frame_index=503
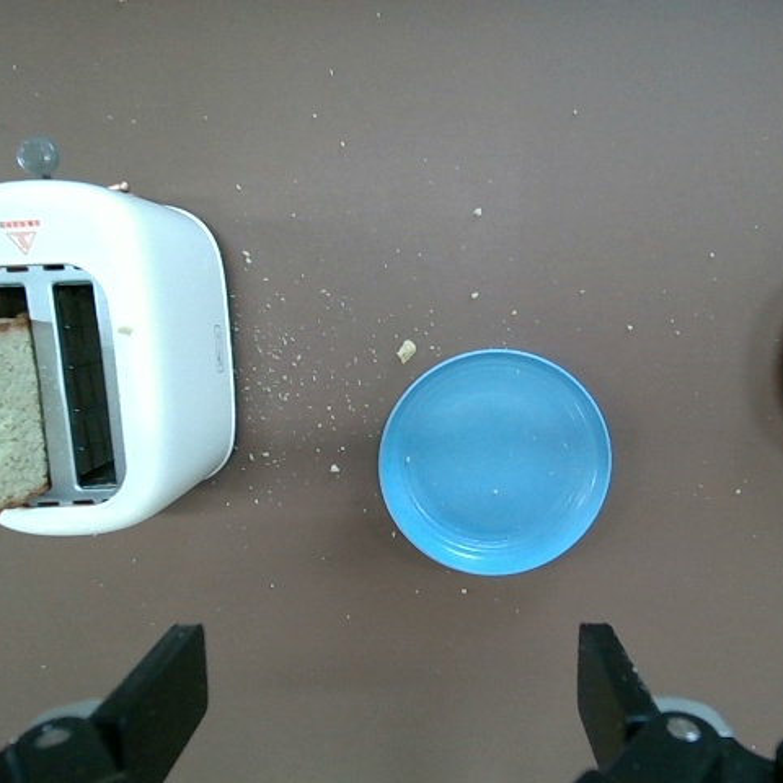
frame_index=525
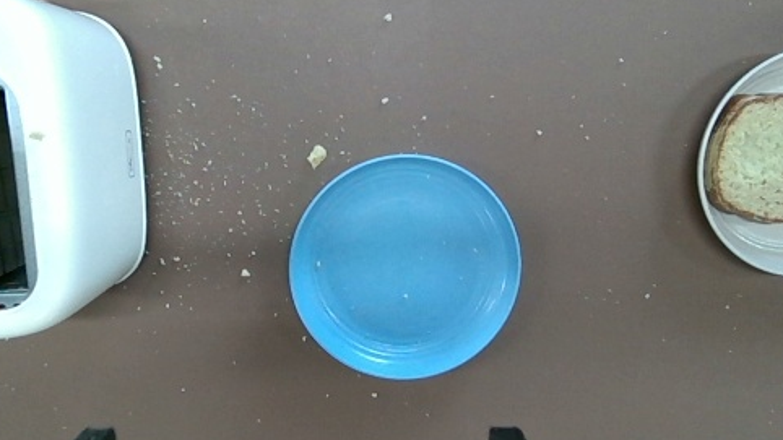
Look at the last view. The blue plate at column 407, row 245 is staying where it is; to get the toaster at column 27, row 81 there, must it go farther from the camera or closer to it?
Farther.

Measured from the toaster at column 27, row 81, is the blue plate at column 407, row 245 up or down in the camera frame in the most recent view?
Down.

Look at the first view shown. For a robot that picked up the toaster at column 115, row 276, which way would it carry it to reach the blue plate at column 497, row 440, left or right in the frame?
Right.

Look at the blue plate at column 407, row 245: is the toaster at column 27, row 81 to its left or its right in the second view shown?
Left.

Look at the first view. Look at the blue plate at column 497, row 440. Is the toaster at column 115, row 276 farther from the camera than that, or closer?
Closer.

